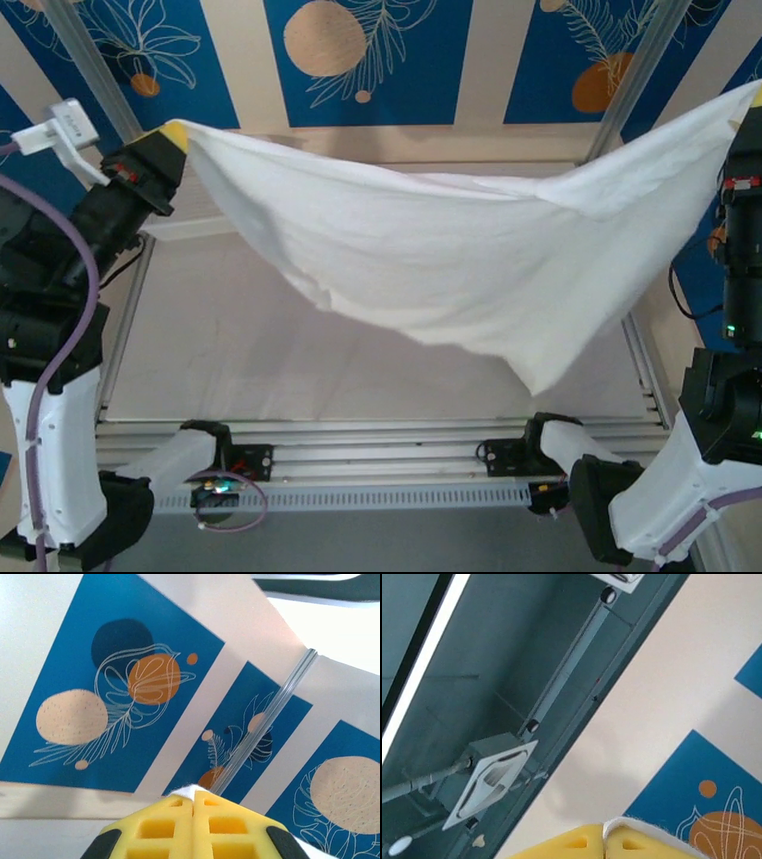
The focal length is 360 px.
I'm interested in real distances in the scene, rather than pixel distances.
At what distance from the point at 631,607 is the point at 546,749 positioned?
1.726 metres

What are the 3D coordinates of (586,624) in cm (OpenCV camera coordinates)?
(13.8, -85.9, 336.7)

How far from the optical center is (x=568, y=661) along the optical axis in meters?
3.529

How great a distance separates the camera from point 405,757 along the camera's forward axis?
3.336 meters

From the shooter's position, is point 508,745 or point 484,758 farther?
point 508,745

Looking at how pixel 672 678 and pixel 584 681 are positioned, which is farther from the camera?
pixel 584 681

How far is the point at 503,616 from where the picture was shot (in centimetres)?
318.7

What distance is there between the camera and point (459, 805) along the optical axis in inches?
128.78

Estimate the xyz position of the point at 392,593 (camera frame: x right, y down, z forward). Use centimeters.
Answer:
(-113.5, -78.7, 237.8)

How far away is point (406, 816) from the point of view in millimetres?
3515

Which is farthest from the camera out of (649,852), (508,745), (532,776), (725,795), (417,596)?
(532,776)

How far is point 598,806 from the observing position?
819mm

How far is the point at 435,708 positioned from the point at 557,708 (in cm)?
120.2

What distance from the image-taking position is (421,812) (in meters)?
3.345

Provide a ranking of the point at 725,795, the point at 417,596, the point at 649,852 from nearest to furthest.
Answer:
the point at 649,852
the point at 725,795
the point at 417,596

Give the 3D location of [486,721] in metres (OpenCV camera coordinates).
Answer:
(-0.898, 0.058, 3.943)

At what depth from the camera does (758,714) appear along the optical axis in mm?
639

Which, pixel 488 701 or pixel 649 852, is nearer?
pixel 649 852

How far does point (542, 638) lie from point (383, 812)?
2189 mm

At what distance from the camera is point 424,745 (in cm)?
343.2

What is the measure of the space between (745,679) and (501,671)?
3.169m

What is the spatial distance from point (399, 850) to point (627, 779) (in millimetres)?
3388

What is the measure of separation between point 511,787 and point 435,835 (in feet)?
3.516
